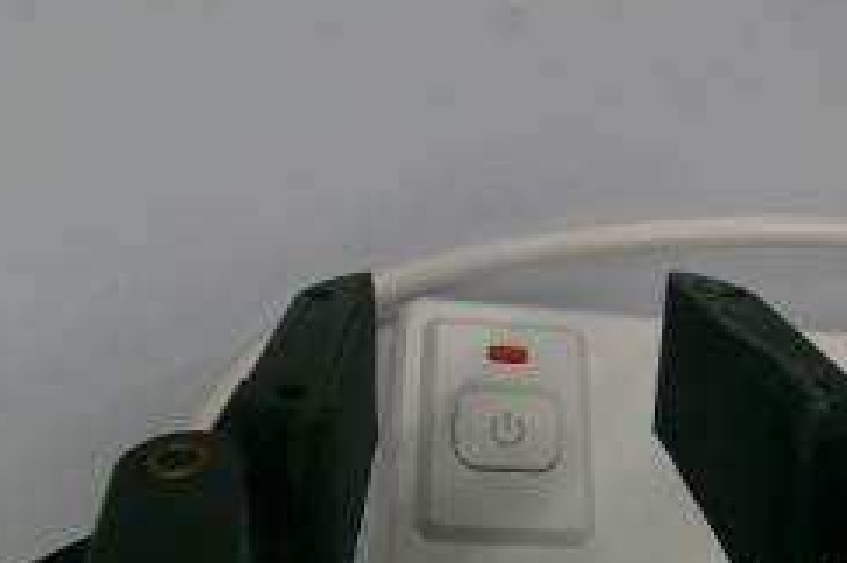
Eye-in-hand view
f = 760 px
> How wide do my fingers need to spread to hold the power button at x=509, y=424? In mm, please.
Looks like 18 millimeters.
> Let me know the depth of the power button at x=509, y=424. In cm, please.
About 12.6 centimeters from the camera.
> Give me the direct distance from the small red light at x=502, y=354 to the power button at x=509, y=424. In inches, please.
roughly 0.5 inches
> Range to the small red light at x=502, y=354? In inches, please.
It's 5.2 inches away.
